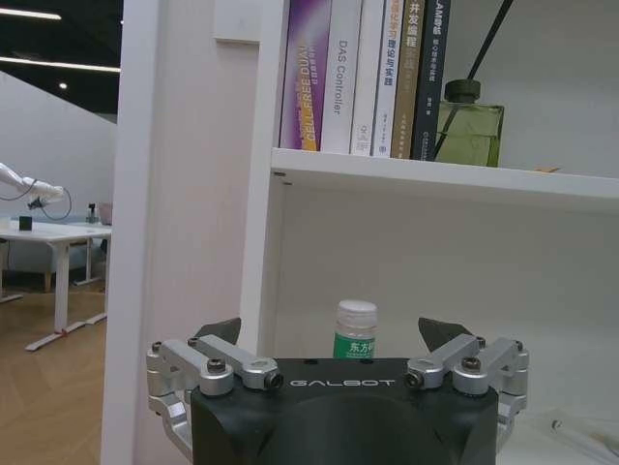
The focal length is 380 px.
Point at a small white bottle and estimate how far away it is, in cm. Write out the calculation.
Location: (354, 330)
Endpoints: (335, 328), (375, 331)
Size in pixels = √((375 - 335)² + (331 - 328)²) = 40 px
True size ≈ 3.8 cm
Depth = focal length · true size / size in pixels = 380 · 3.8 / 40 = 36.1 cm
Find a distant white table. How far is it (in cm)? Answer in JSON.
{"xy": [48, 236], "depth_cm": 254.9}
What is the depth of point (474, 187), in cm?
35.7
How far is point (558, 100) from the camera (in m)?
0.571
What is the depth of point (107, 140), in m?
5.040
